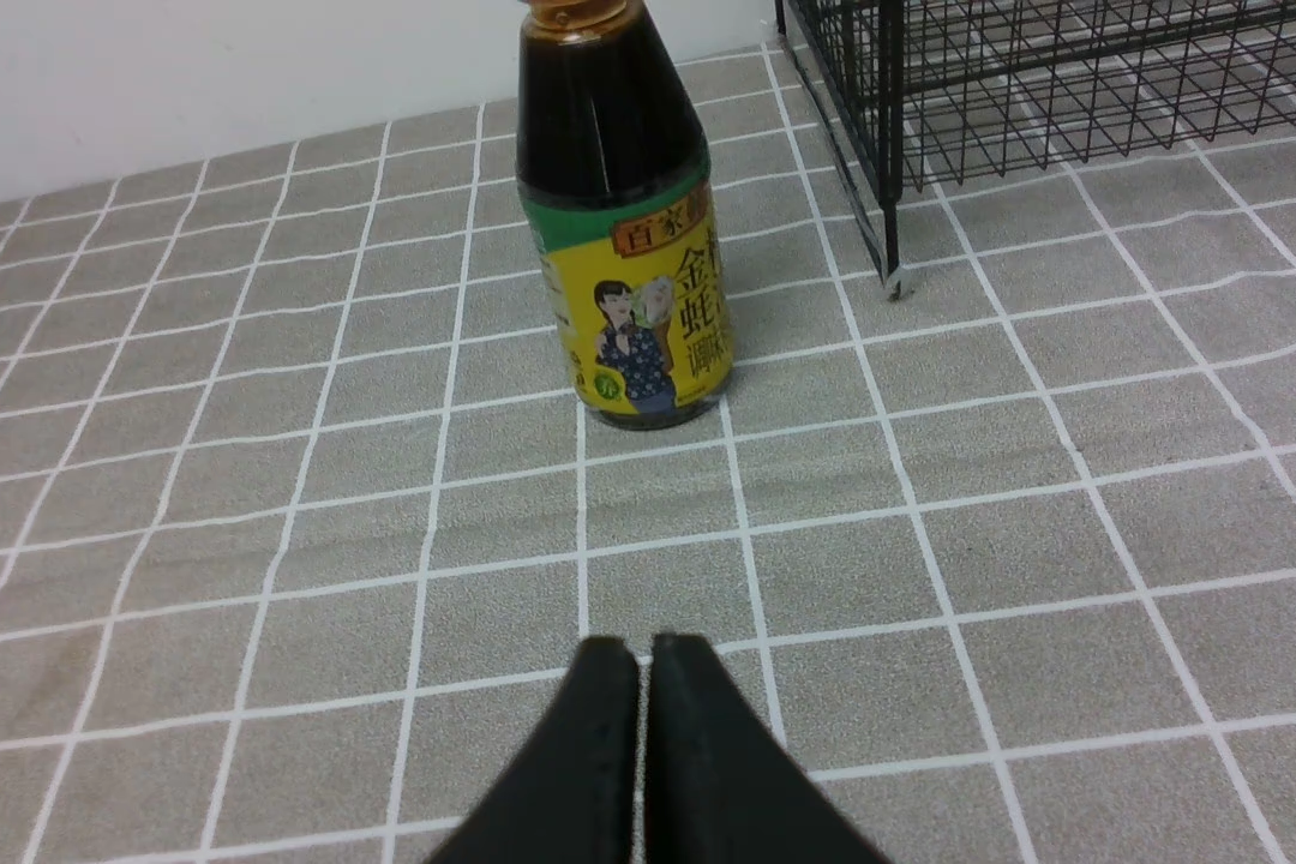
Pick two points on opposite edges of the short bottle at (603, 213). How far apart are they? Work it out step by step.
Real size ≈ 5.3 cm
Opposite edges: (529, 222), (713, 200)
Apparent size = √((713 − 529)² + (222 − 200)²) = 185 px
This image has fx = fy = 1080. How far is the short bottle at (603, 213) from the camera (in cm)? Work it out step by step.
Distance = focal length × real size / apparent size = 1080 × 5.3 / 185 = 30.9 cm
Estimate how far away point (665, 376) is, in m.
0.334
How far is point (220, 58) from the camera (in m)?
0.531
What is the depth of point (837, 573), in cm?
29.5
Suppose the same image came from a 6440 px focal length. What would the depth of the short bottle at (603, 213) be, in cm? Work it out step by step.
Distance = focal length × real size / apparent size = 6440 × 5.3 / 185 = 184.5 cm
